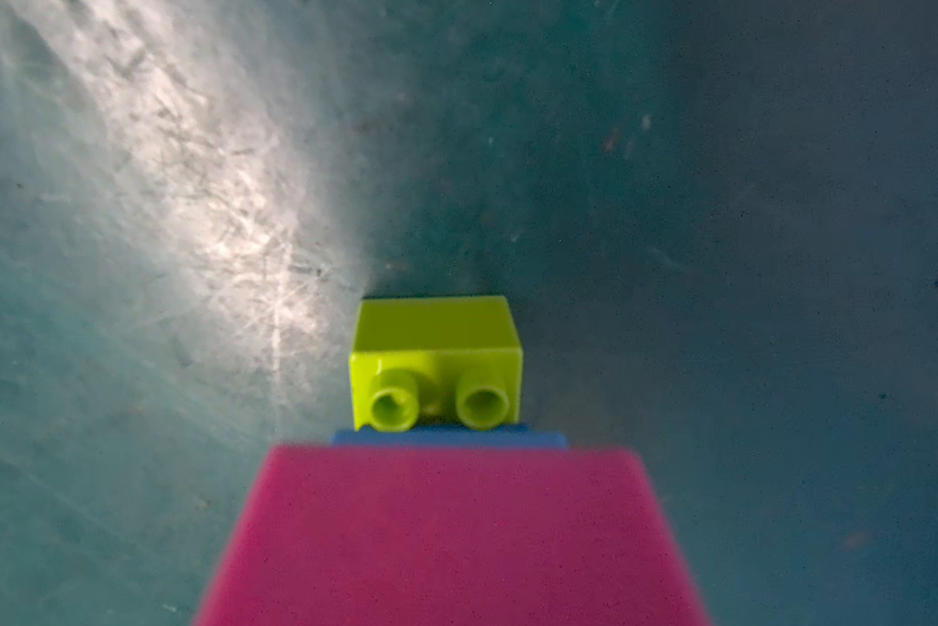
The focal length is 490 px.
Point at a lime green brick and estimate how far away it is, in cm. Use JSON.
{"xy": [436, 352], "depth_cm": 8.6}
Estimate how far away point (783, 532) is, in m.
0.142
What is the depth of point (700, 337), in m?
0.114
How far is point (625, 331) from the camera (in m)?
0.112
